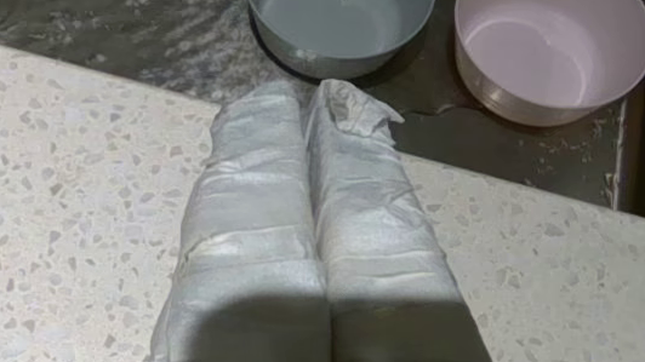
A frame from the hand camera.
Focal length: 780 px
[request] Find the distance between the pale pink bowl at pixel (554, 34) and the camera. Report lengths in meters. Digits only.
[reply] 0.552
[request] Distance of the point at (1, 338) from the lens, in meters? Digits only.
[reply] 0.209
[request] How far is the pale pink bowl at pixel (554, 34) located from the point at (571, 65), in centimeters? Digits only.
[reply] 2.5
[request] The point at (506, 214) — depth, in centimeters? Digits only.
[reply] 24.5
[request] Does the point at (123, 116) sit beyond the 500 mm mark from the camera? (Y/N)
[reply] N
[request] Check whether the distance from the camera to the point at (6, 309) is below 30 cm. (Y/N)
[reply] Y
